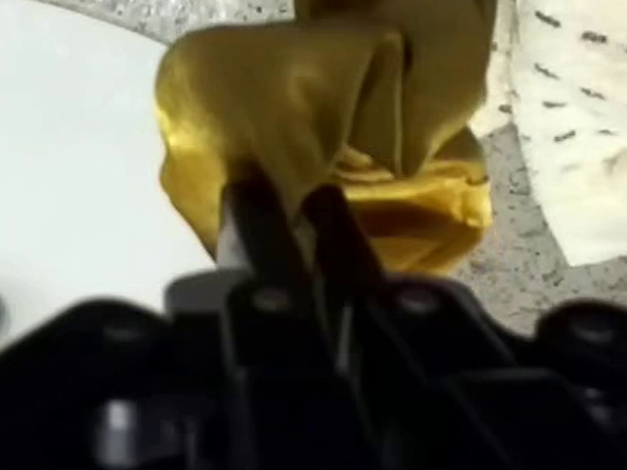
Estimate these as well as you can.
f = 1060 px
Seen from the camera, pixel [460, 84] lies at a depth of 0.170m.
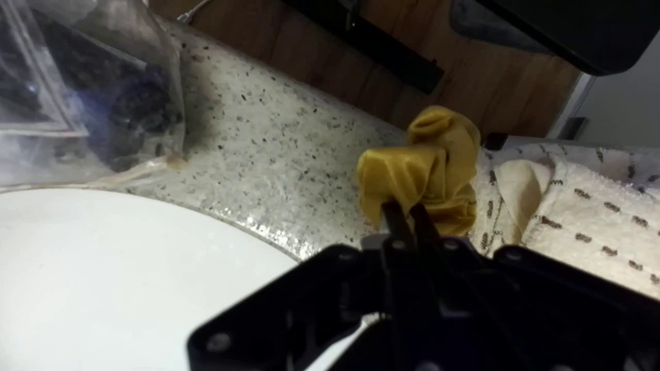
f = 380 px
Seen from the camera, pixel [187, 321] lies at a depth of 0.282m.
